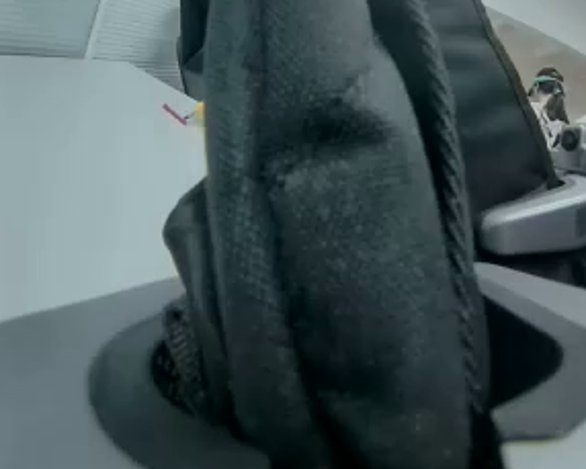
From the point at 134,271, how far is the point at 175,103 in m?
0.762

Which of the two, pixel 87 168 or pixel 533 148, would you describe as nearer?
pixel 533 148

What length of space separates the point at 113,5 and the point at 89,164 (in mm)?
852

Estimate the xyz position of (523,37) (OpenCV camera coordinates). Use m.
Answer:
(2.063, -1.623, 1.875)

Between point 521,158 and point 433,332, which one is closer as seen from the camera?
point 433,332

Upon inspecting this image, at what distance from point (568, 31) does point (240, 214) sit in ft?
10.828

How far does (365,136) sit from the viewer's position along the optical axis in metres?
0.062

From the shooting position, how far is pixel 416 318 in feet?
0.231

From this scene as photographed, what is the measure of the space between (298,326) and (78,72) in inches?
47.77

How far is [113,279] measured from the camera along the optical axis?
1.380 feet

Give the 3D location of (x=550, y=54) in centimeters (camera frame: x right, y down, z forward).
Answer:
(233.1, -146.3, 185.4)

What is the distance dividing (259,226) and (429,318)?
0.045 metres

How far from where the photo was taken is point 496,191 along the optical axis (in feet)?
0.514

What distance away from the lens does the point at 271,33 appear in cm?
5.7

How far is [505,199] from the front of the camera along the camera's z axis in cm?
15.7

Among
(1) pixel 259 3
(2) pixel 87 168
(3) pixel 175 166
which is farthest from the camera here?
(3) pixel 175 166

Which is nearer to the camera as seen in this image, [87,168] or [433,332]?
[433,332]

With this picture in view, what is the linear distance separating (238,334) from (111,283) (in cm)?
40.9

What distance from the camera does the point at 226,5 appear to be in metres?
0.059

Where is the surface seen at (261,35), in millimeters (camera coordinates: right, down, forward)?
(-8, -42, 58)

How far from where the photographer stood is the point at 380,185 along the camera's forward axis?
0.210ft

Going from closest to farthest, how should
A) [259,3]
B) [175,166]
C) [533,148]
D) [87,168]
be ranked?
[259,3]
[533,148]
[87,168]
[175,166]

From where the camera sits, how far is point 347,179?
0.063 metres
